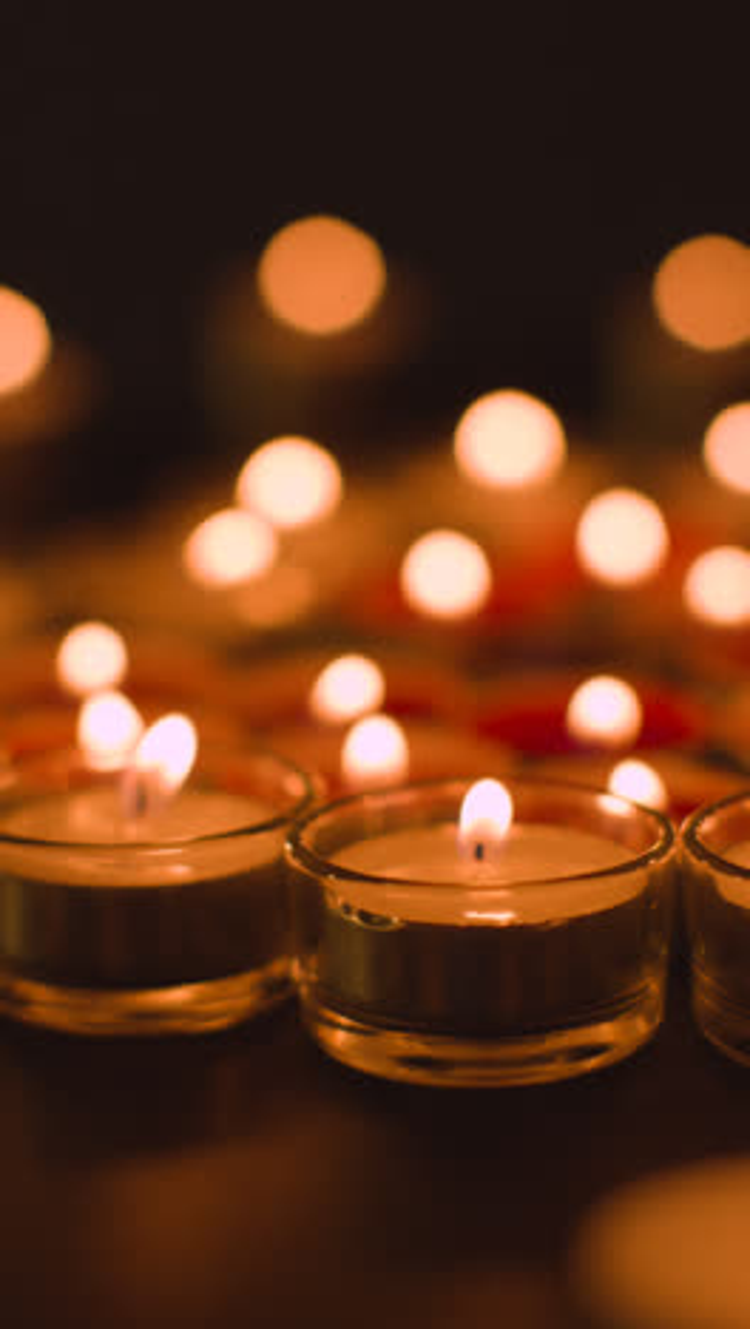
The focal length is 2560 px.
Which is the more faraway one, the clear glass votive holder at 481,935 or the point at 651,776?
the point at 651,776
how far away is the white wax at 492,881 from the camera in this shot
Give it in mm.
roughly 351 mm
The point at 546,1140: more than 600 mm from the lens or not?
no
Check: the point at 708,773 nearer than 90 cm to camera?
yes
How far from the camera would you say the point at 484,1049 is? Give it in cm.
roughly 33.5 cm
